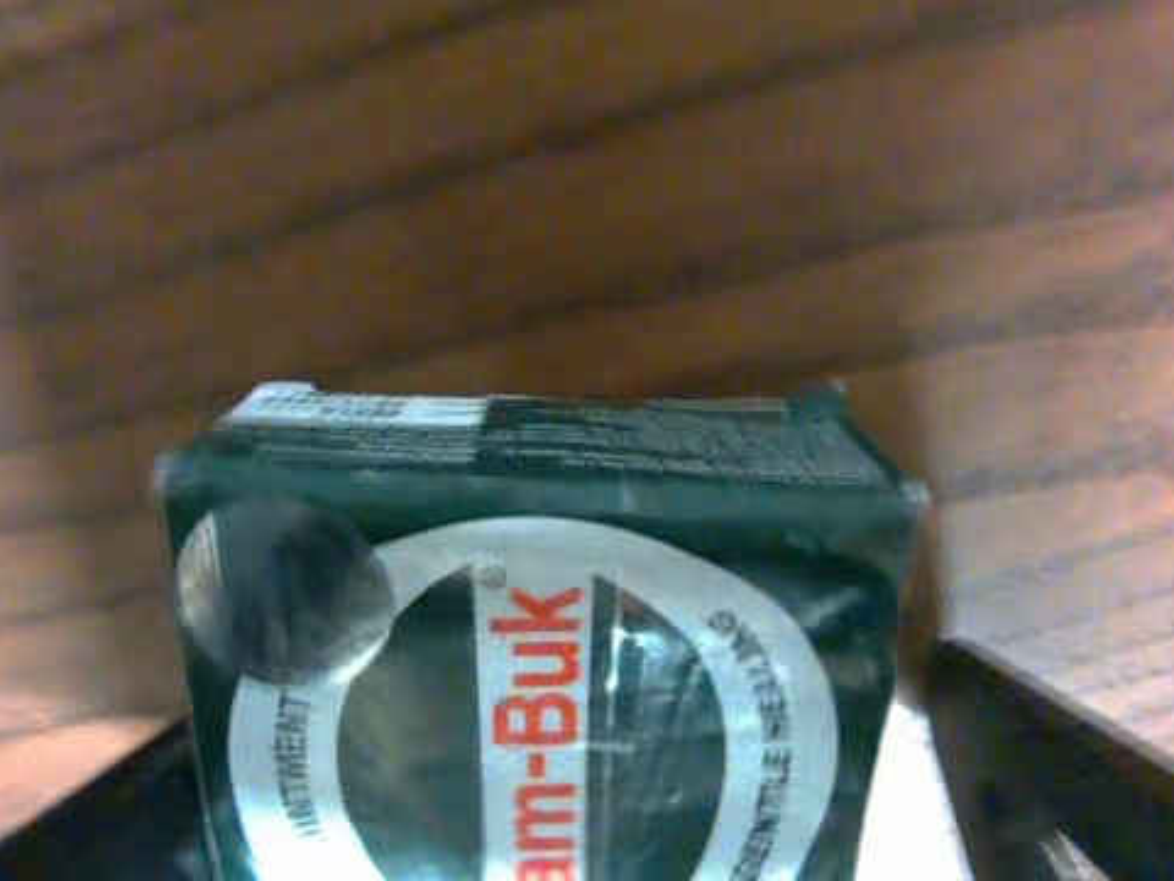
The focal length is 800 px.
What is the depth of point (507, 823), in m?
0.07
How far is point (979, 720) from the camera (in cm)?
7.9
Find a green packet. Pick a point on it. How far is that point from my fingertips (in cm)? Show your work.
Where the fingertips would meet: pixel (575, 728), depth ≈ 9.5 cm
Green packet: pixel (539, 600), depth ≈ 6.4 cm
Ahead = object depth - fingertip depth = 6.4 - 9.5 = -3.1 cm
Right of the fingertips ≈ -0.3 cm
Down from the fingertips ≈ -2.2 cm
Straight-line distance = sqrt(ahead^2 + right^2 + down^2) = sqrt((-3.1)^2 + (-0.3)^2 + (-2.2)^2) = 3.8 cm
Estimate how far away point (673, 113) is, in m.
0.08
